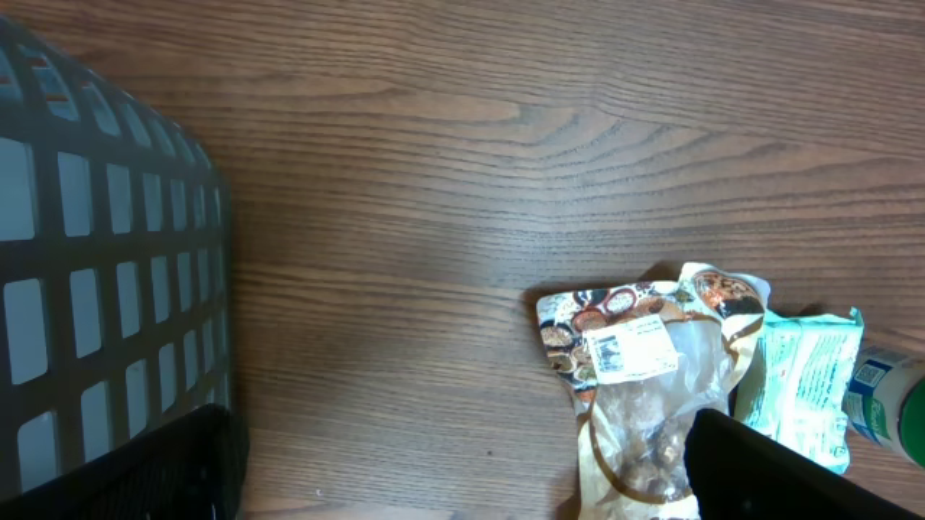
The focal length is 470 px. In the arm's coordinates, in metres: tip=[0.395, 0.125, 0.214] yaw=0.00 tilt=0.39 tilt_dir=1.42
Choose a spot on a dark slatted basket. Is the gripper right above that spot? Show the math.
Dark slatted basket: at (146, 204)
Where the gripper would land: (441, 289)
Gap right in the image ≈ -0.122 m
Gap up in the image ≈ 0.049 m
Image right, in the arm's axes = (cos(yaw), sin(yaw)) = (cos(0.00), sin(0.00)) = (1.000, 0.000)
Image up, in the arm's axes = (-sin(yaw), cos(yaw)) = (0.000, 1.000)
Move = gap right · image right + gap up · image up = -0.122 · (1.000, 0.000) + 0.049 · (0.000, 1.000) = (-0.122, 0.049) m
New position = tip + move = (0.395, 0.125) + (-0.122, 0.049) = (0.273, 0.174) m
Length of the move = √((-0.122)² + 0.049²) = 0.131 m
Lined up (within 0.02 m)? 0.131 ≥ 0.02, so no
